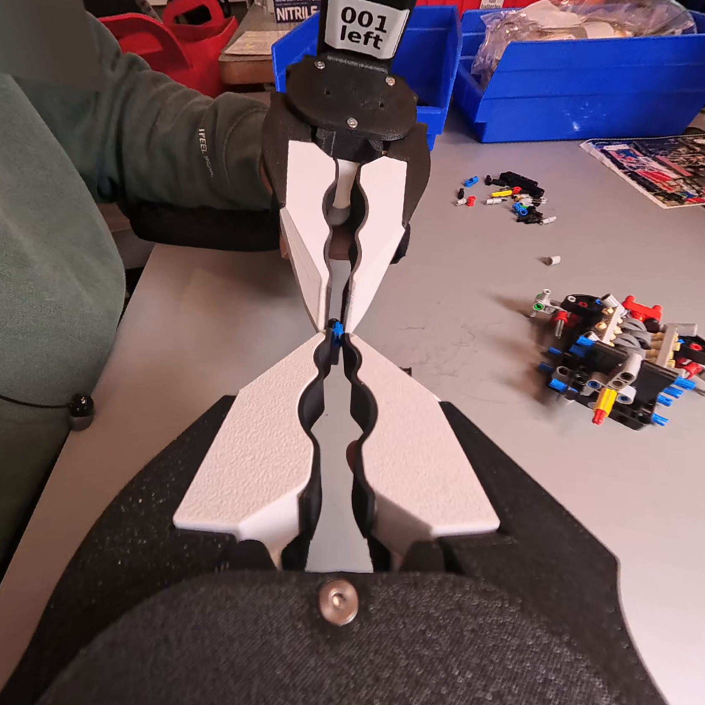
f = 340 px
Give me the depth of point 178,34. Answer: ~857 millimetres
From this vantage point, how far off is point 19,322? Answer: ~182 millimetres
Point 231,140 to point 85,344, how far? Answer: ~211 millimetres
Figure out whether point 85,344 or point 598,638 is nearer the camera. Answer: point 598,638
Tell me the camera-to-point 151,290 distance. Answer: ~286 millimetres
